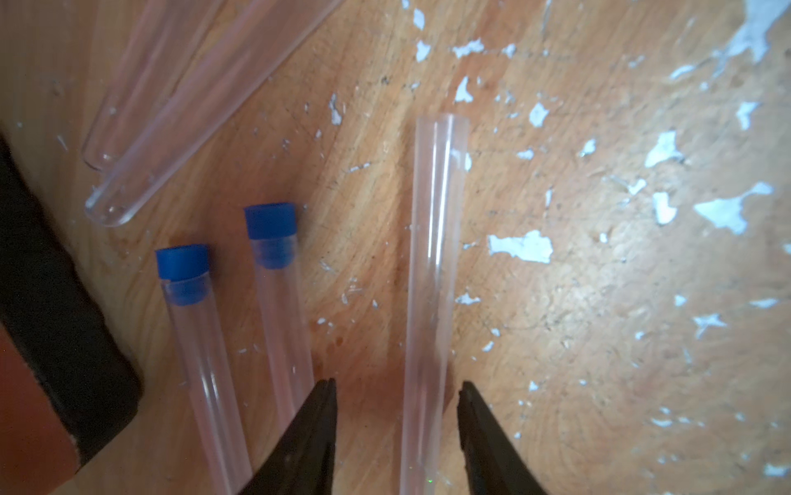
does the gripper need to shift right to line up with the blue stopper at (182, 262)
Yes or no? no
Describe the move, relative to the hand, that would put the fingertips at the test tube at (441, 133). About 13 millimeters to the right, 76 millimeters up and 30 millimeters forward.
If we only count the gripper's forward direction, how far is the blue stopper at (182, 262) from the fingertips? Close to 25 millimeters.
